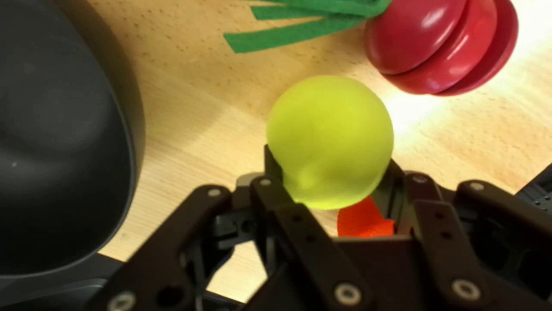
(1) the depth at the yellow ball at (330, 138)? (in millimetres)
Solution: 135 millimetres
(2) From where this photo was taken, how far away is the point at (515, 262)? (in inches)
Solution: 4.0 inches
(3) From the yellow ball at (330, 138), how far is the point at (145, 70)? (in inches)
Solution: 4.6 inches
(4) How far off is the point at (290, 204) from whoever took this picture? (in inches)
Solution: 4.0 inches
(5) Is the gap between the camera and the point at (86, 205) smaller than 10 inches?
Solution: yes
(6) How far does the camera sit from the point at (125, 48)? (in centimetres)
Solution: 17.5 centimetres
